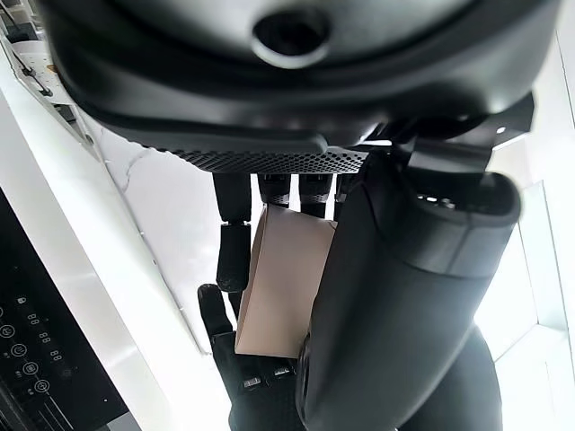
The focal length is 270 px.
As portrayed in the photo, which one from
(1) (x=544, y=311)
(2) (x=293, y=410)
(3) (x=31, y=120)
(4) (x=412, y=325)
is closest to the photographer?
(4) (x=412, y=325)

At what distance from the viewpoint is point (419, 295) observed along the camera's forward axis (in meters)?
0.062

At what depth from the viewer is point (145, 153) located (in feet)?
2.499

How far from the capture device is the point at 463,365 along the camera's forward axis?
0.243 ft

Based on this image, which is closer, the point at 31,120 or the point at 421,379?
the point at 421,379

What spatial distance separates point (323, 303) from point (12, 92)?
0.378 metres

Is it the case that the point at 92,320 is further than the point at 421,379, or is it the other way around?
the point at 92,320

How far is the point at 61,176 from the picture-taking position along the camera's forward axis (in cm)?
28.9

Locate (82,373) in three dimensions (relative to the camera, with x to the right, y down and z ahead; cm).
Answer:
(-26.3, 17.8, 32.8)

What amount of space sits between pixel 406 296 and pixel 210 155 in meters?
0.067

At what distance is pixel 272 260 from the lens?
0.437ft

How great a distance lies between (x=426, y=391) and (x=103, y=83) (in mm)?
101

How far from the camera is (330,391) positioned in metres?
0.082

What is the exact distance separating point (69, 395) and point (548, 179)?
1.533 m

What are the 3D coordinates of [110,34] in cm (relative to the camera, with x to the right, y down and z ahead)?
(-3.0, -3.1, 4.3)

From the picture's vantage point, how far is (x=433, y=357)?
6.8 cm

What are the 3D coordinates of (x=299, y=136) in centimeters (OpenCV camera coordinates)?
(0.0, -1.9, 5.8)

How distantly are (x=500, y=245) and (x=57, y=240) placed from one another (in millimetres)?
369

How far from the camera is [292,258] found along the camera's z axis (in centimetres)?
13.5

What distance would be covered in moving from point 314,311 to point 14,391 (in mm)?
426

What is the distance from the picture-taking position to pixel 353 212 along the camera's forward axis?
6.8 centimetres

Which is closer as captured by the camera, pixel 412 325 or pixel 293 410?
pixel 412 325

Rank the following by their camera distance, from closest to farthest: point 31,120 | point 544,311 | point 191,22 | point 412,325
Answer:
point 191,22, point 412,325, point 31,120, point 544,311
